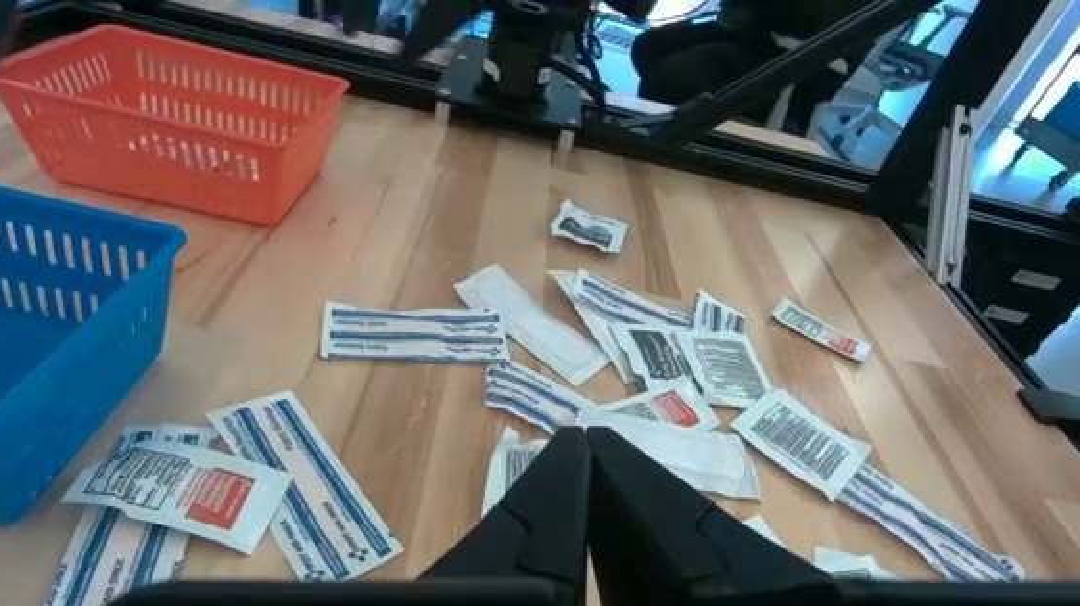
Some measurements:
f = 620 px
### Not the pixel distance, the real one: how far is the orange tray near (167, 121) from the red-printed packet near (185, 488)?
20.1 cm.

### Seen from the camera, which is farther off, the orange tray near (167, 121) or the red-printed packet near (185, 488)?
The orange tray.

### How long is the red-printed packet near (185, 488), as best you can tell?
6.0 cm.

